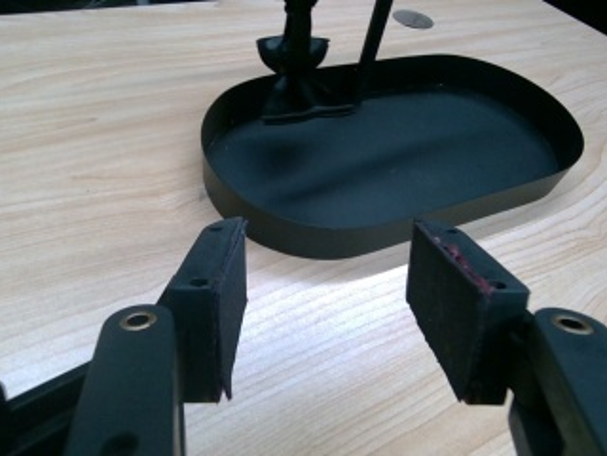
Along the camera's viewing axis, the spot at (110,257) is 0.222 m out.
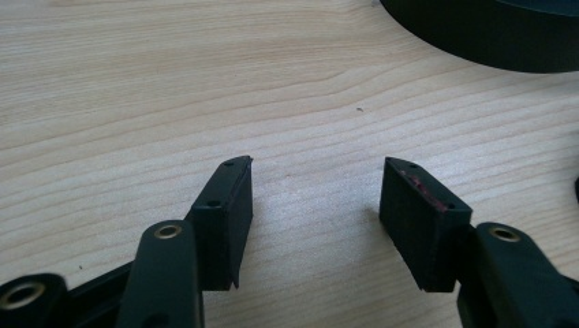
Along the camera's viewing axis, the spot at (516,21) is 0.130 m out.
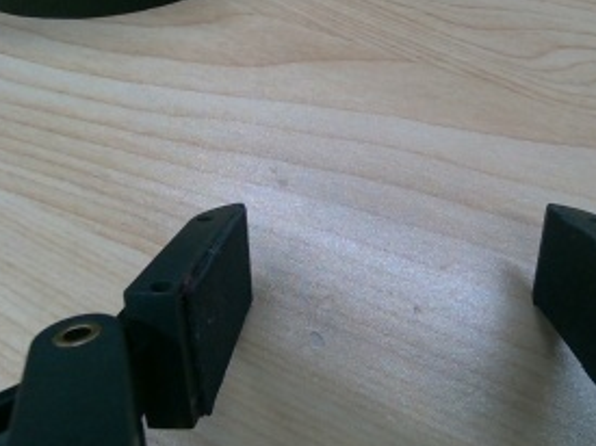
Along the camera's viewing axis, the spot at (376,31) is 0.144 m out.
